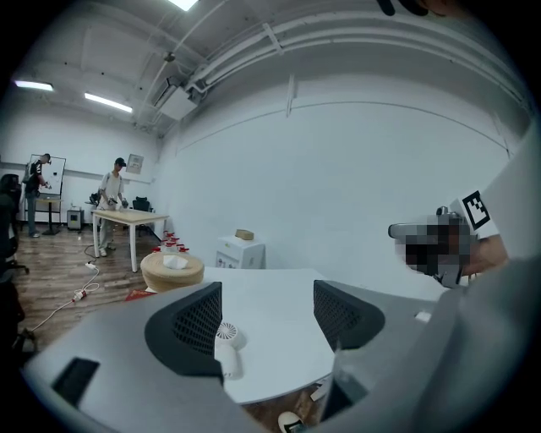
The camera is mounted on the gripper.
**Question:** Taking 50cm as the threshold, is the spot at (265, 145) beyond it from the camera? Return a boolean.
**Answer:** True

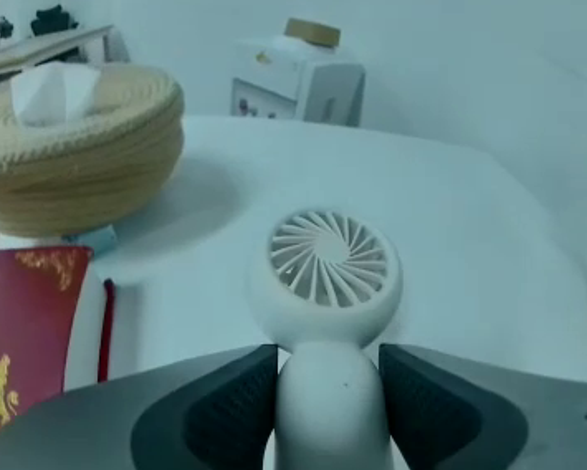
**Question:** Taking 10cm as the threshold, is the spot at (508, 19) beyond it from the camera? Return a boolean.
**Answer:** True

